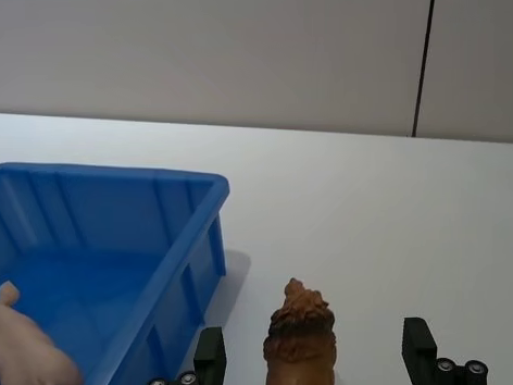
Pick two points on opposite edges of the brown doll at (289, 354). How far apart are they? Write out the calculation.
Physical size ≈ 3.3 cm
Opposite edges: (263, 354), (336, 354)
Size in the image = 336 - 263 = 73 px
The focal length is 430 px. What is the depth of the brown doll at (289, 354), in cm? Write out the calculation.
Distance from the camera = focal length × physical size / size in the image = 430 × 3.3 / 73 = 19.4 cm
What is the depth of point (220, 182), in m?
0.28
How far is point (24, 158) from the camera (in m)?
0.48
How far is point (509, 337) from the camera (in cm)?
27.0
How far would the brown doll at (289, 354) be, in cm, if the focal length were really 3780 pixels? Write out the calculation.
Distance from the camera = focal length × physical size / size in the image = 3780 × 3.3 / 73 = 170.9 cm
